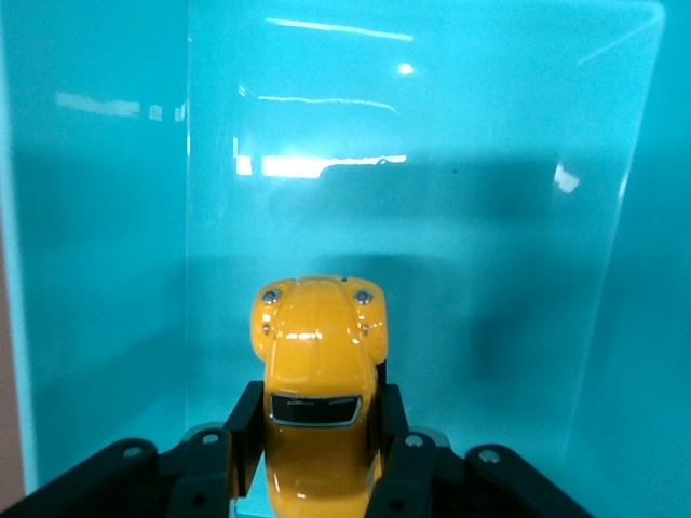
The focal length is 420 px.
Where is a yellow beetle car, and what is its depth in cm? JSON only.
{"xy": [320, 340], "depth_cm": 13.5}
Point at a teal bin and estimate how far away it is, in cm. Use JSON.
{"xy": [476, 157], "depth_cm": 20.2}
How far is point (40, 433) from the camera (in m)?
0.144
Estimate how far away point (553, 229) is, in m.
0.205
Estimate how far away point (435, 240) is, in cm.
21.3
